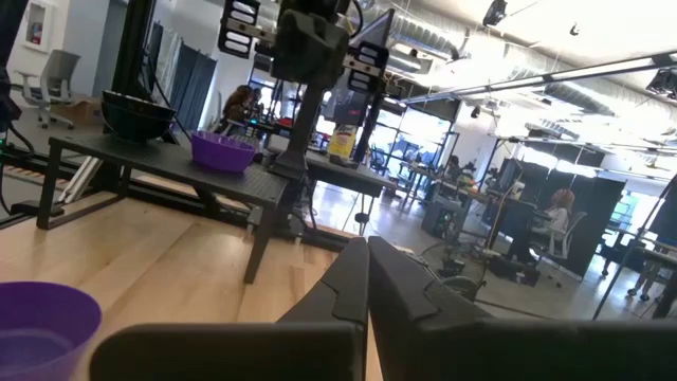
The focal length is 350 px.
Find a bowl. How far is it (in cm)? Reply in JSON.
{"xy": [222, 152], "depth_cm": 57.7}
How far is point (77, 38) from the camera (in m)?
3.723
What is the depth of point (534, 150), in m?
4.310
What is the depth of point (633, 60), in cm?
308.2
